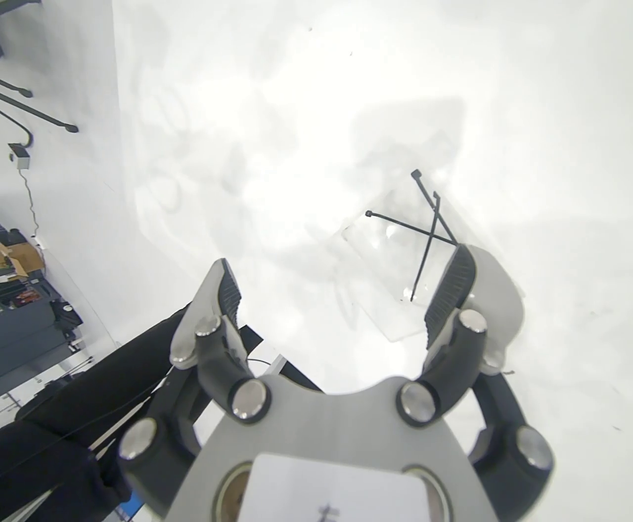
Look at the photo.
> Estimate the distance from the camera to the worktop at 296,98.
It's about 16.4 centimeters away.
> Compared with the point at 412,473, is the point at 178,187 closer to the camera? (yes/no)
no
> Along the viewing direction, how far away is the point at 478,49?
I'd say 11.6 centimeters.
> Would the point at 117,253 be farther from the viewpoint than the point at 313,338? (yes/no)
yes
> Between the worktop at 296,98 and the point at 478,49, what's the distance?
Close to 11.5 centimeters.
